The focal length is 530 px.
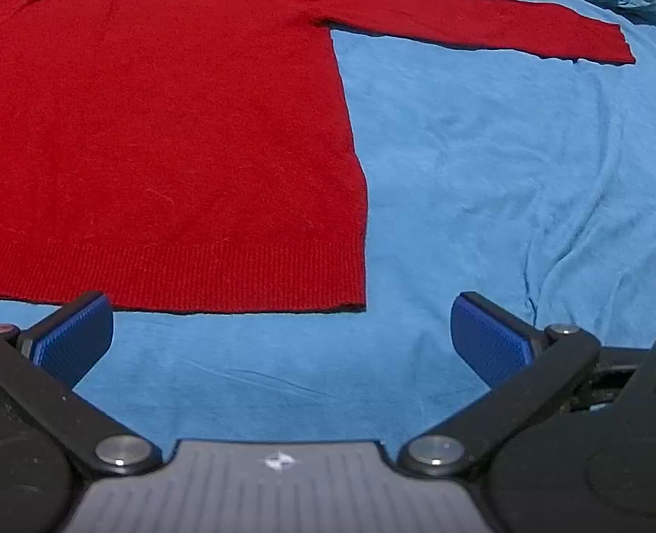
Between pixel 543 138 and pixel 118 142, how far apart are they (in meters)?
0.378

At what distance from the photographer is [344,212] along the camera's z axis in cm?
36.8

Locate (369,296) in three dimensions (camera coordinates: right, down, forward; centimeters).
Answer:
(2.7, 1.9, 34.1)

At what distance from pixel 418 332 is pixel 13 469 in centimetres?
29.1

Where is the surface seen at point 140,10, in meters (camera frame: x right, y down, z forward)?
(-0.215, -0.294, 0.537)

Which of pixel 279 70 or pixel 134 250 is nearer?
pixel 134 250

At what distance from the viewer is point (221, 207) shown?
0.369 metres

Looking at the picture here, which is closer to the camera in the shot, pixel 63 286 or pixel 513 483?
pixel 513 483

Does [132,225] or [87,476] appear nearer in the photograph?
[87,476]

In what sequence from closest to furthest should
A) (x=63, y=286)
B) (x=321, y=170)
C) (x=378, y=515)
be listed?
(x=378, y=515)
(x=63, y=286)
(x=321, y=170)

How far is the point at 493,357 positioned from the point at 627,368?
0.033 metres

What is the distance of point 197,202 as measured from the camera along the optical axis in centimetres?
36.9

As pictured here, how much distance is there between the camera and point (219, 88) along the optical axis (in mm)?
457

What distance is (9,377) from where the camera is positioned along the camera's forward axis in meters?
0.073

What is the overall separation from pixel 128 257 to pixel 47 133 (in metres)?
0.159

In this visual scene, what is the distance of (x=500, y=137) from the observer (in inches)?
17.93

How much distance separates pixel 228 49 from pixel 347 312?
1.032 ft

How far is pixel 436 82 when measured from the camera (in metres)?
0.495

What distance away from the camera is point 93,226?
0.343 metres

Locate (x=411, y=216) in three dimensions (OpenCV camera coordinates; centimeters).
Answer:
(6.1, -3.6, 38.8)

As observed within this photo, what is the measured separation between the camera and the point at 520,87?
498 mm

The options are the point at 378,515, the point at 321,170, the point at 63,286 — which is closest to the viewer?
the point at 378,515

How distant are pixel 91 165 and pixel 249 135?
13.0cm
